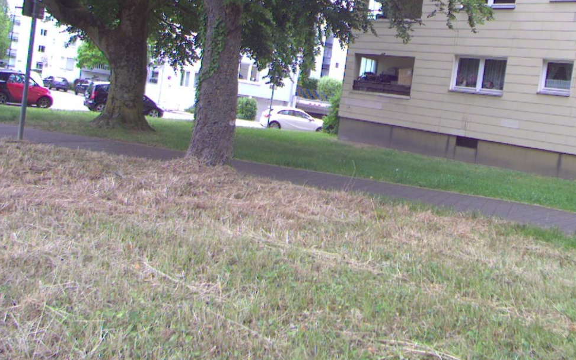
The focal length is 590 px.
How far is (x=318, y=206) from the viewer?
665 cm

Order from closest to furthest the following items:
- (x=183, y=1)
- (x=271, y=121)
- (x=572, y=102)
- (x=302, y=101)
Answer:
(x=572, y=102)
(x=183, y=1)
(x=271, y=121)
(x=302, y=101)

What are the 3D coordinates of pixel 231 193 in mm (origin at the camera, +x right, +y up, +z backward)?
(-644, -135, -6918)

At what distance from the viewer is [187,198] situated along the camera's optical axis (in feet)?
21.8

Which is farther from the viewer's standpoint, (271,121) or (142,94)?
(271,121)

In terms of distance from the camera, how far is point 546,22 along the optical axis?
1631cm

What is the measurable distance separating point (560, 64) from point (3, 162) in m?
14.9

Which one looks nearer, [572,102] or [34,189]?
[34,189]

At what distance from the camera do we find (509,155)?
17245 millimetres

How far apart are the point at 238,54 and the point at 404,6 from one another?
6.94m

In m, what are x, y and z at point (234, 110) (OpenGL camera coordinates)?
(-0.71, 0.92, -8.08)

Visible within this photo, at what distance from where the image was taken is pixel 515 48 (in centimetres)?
1702

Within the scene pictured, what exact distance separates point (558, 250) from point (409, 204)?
91.8 inches

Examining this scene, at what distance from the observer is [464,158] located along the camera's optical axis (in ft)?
60.5

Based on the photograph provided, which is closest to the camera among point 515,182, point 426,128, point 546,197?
point 546,197

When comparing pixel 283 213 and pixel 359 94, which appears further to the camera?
pixel 359 94

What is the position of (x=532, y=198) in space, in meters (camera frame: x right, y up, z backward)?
(4.52, -0.34, -10.46)

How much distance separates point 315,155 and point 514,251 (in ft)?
33.1

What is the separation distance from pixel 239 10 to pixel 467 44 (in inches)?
489

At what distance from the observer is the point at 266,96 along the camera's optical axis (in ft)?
157

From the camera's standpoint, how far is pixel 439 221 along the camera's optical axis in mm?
6799

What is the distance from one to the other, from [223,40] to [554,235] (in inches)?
191

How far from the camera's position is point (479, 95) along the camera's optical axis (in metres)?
18.0
